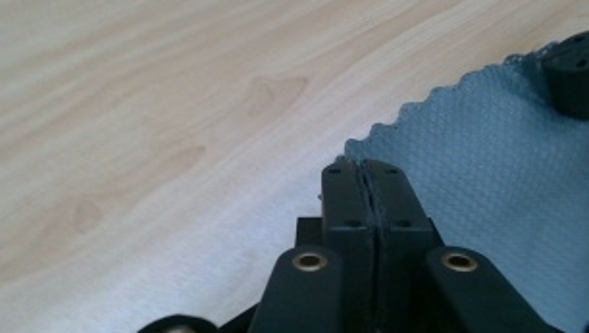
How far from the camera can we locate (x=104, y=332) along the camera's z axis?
161mm

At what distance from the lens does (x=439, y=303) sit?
6.2 centimetres

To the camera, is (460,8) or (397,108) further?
(460,8)

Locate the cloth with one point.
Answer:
(497, 172)

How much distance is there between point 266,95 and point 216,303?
10.8cm

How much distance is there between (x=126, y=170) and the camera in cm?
19.6

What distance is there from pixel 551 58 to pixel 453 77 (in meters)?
0.10

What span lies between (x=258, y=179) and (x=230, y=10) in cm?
11.8

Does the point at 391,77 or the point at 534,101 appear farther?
the point at 391,77

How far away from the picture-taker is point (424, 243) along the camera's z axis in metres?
0.07

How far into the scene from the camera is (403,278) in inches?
2.91

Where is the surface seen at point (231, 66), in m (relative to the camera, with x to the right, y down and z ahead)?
(-0.034, -0.055, 0.230)

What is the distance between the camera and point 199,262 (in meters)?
0.17

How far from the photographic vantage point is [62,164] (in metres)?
0.20

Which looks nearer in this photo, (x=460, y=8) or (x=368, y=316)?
(x=368, y=316)

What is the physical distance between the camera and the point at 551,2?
0.879 feet

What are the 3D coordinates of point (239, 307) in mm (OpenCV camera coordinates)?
(-22, 56, 166)

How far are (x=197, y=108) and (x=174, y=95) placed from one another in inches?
0.60
